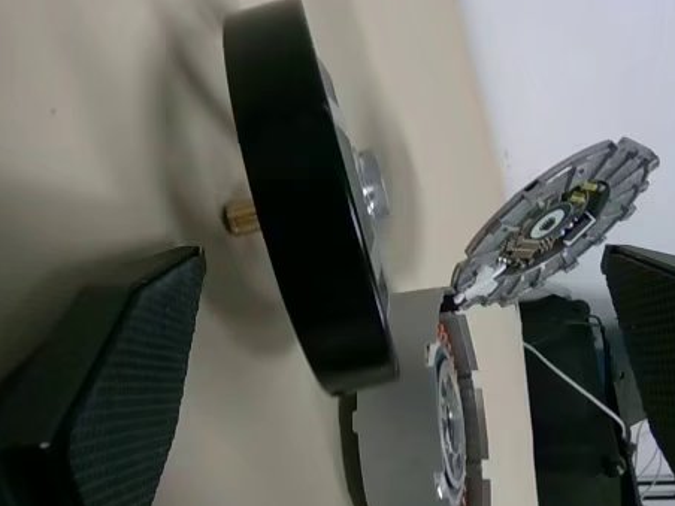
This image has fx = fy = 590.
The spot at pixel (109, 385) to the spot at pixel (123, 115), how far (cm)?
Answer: Approximately 5.4 cm
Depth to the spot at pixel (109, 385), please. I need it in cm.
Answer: Approximately 6.6 cm
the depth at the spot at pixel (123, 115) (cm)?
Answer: Approximately 10.2 cm
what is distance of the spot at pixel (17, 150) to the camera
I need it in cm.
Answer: Approximately 8.1 cm
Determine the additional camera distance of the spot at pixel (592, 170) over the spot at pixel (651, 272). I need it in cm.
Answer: Approximately 12.1 cm
